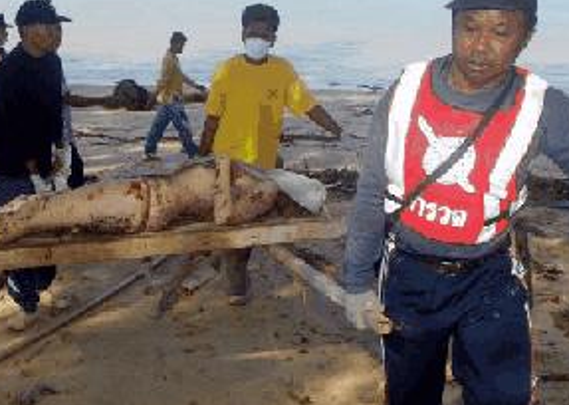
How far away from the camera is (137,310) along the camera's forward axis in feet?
20.3

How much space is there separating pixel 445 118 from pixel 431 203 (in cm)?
32

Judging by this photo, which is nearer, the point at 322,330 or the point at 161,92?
the point at 322,330

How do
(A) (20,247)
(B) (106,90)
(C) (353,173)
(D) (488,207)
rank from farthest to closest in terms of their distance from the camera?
(B) (106,90) → (C) (353,173) → (A) (20,247) → (D) (488,207)

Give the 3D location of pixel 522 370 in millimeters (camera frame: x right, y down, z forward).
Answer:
(932, 670, 3334)

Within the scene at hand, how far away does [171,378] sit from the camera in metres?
5.12

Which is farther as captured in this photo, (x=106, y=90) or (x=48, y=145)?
(x=106, y=90)

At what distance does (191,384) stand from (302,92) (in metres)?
2.35

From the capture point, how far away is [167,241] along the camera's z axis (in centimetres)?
443

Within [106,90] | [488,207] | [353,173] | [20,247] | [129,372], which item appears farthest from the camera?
[106,90]

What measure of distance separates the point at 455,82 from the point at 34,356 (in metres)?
3.51

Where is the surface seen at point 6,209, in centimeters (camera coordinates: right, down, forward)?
(-157, 4, 438)

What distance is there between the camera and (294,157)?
1243 cm

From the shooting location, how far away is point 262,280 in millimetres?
7023

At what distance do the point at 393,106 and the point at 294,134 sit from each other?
37.7ft

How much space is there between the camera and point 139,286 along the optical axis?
262 inches

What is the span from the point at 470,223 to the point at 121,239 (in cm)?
199

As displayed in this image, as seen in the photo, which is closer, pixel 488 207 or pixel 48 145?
pixel 488 207

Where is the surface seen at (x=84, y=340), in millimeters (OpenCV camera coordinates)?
(-1439, 992, 5599)

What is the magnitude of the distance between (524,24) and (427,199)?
0.70 meters

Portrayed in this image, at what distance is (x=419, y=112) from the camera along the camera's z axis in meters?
3.17

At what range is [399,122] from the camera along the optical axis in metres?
3.20

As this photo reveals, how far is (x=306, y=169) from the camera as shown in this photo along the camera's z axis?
1117 centimetres
